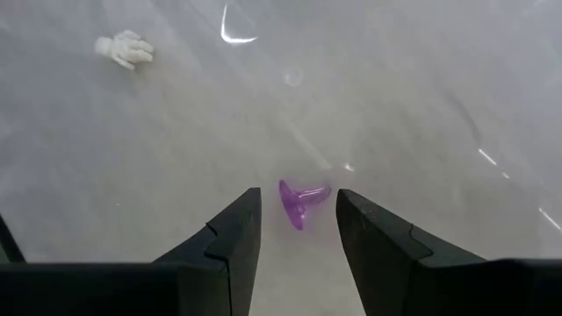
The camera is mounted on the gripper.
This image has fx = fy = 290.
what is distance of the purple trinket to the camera 5.4 inches
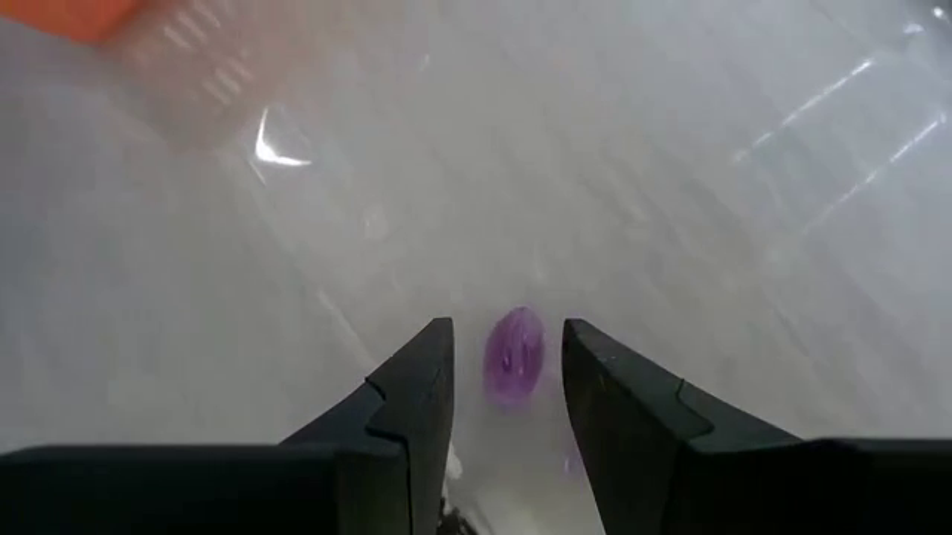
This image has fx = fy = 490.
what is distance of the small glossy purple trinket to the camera 5.1 inches
